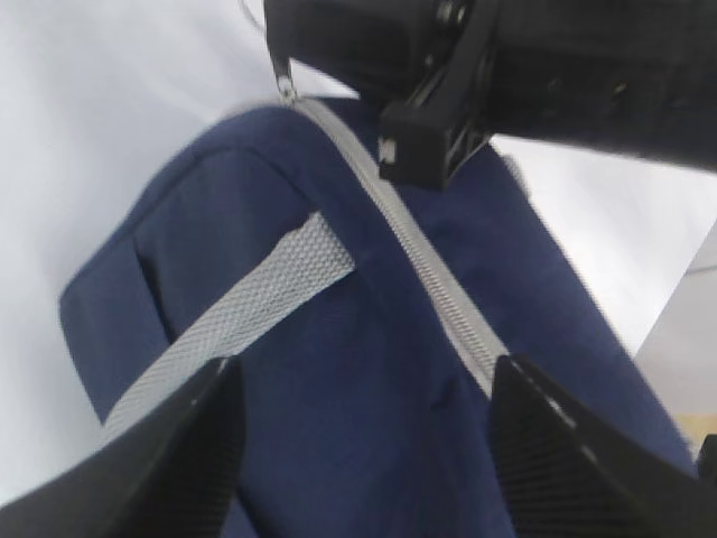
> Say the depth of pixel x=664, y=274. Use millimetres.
589
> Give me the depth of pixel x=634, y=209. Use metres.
0.592
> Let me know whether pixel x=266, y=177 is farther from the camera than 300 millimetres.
No
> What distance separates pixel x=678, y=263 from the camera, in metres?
0.606
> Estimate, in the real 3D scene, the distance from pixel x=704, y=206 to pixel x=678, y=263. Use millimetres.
104
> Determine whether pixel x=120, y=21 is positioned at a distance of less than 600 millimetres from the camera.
Yes
